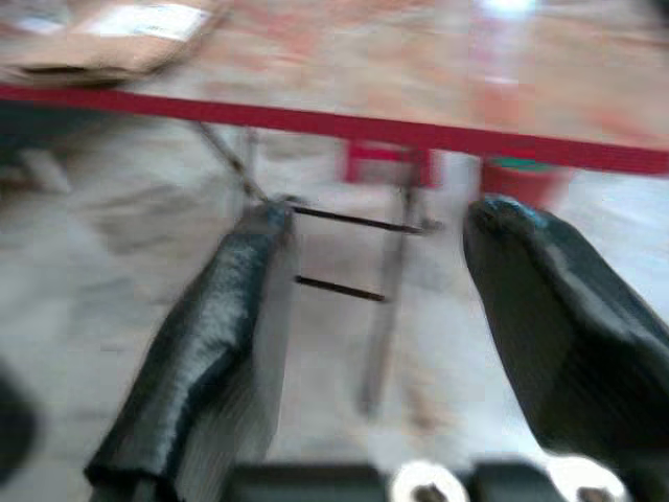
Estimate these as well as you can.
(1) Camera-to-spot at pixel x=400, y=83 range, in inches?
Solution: The camera sees the spot at pixel x=400, y=83 at a depth of 12.2 inches.
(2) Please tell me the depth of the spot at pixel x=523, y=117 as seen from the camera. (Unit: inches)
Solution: Relative to the camera, the spot at pixel x=523, y=117 sits at a depth of 10.2 inches.
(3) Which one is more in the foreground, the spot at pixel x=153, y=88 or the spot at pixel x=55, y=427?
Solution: Between the spot at pixel x=153, y=88 and the spot at pixel x=55, y=427, the lens is nearest to the spot at pixel x=153, y=88.
